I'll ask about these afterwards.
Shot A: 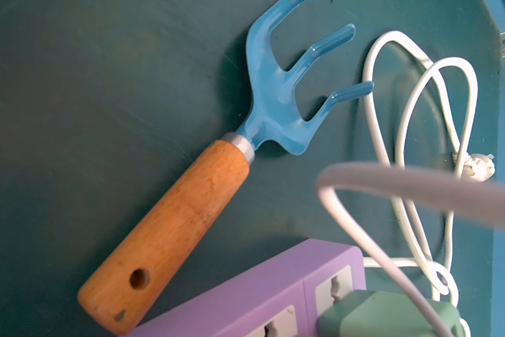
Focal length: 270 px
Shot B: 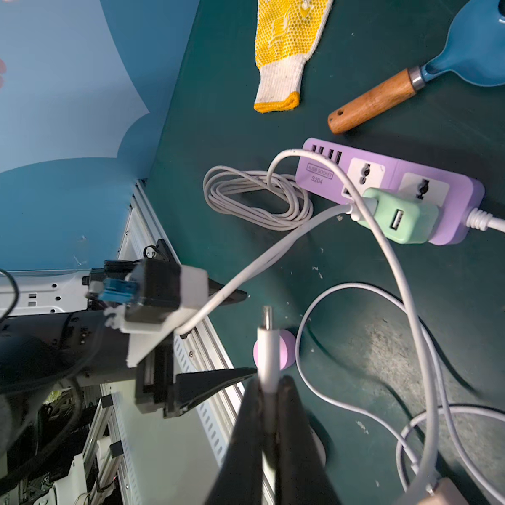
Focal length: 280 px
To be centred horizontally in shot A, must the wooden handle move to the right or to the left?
right
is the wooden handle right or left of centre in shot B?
right
